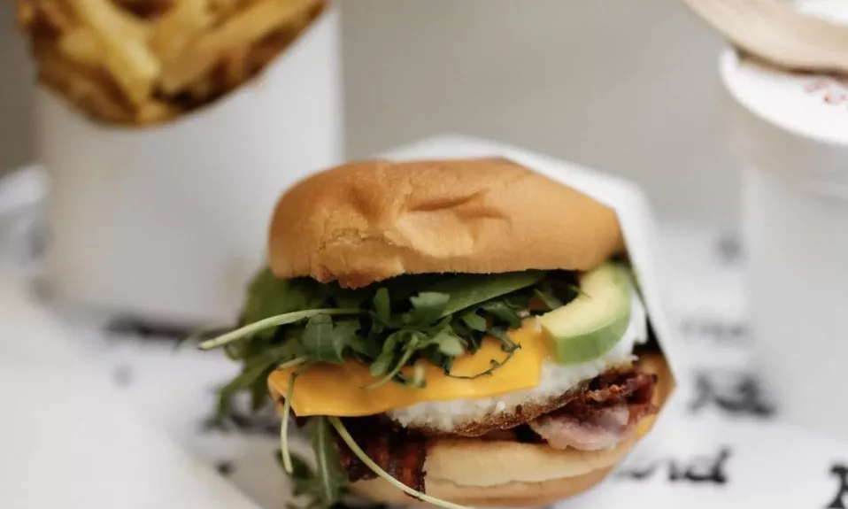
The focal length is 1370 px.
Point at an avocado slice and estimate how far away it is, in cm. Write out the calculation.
Location: (589, 317)
Endpoints: (555, 361), (623, 273)
Span in pixels = √((623 - 555)² + (361 - 273)²) = 111 px
True span ≈ 3.3 cm
Depth = focal length × true span / span in pixels = 1370 × 3.3 / 111 = 40.7 cm
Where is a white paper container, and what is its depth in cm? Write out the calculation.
Location: (186, 188)
Endpoints: (50, 284), (340, 80)
Span in pixels = √((340 - 50)² + (284 - 80)²) = 355 px
True span ≈ 13.2 cm
Depth = focal length × true span / span in pixels = 1370 × 13.2 / 355 = 50.9 cm
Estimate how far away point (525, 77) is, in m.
0.61
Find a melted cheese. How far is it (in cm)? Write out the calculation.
Location: (390, 394)
Endpoints: (273, 394), (542, 362)
Span in pixels = √((542 - 273)² + (394 - 362)²) = 271 px
True span ≈ 7.8 cm
Depth = focal length × true span / span in pixels = 1370 × 7.8 / 271 = 39.4 cm
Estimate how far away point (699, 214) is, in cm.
62.2
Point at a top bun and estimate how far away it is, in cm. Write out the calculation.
Location: (435, 222)
Endpoints: (271, 225), (616, 219)
Span in pixels = √((616 - 271)² + (225 - 219)²) = 345 px
True span ≈ 10.3 cm
Depth = focal length × true span / span in pixels = 1370 × 10.3 / 345 = 40.9 cm
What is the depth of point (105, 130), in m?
0.50
